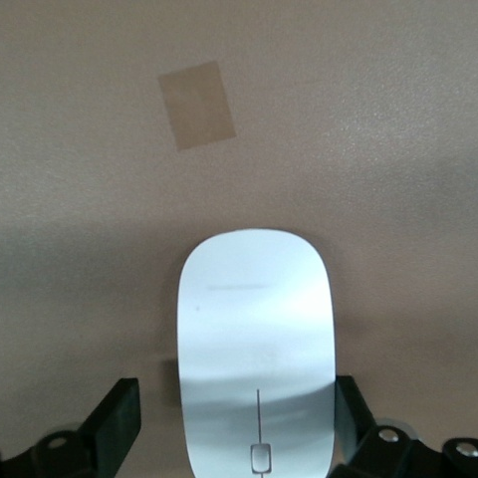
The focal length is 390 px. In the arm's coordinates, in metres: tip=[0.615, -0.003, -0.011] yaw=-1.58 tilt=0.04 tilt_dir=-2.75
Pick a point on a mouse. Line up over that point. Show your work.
Mouse: at (256, 329)
Where the gripper would land: (237, 389)
Offset right in the picture ≈ 0.009 m
Offset up in the picture ≈ 0.035 m
Picture right, in the arm's axes = (cos(yaw), sin(yaw)) = (cos(-1.58), sin(-1.58)) = (-0.009, -1.000)
Picture up, in the arm's axes = (-sin(yaw), cos(yaw)) = (1.000, -0.009)
Move = offset right * picture right + offset up * picture up = 0.009 * (-0.009, -1.000) + 0.035 * (1.000, -0.009) = (0.035, -0.009) m
Target = tip + move = (0.615, -0.003) + (0.035, -0.009) = (0.650, -0.012) m
Distance to move = sqrt(0.035^2 + (-0.009)^2) = 0.036 m
Lined up before moving (within 0.02 m)? 0.036 >= 0.02, so no
